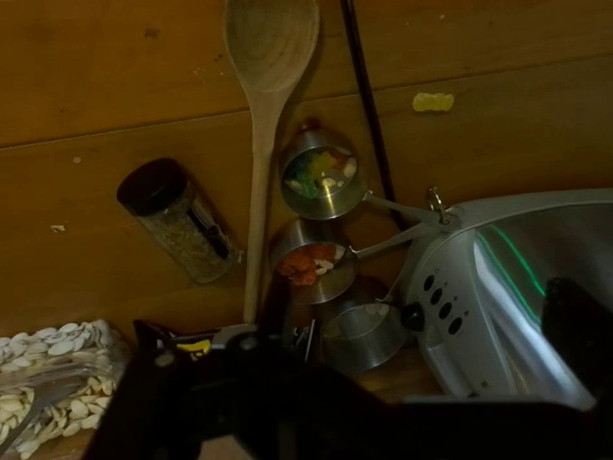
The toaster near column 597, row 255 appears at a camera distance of 13 inches.
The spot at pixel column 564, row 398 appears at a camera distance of 11 inches.
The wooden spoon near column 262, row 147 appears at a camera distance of 13 inches.
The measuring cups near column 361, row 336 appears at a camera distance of 17 inches.
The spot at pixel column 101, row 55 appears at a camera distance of 11 inches.
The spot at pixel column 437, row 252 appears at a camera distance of 14 inches.
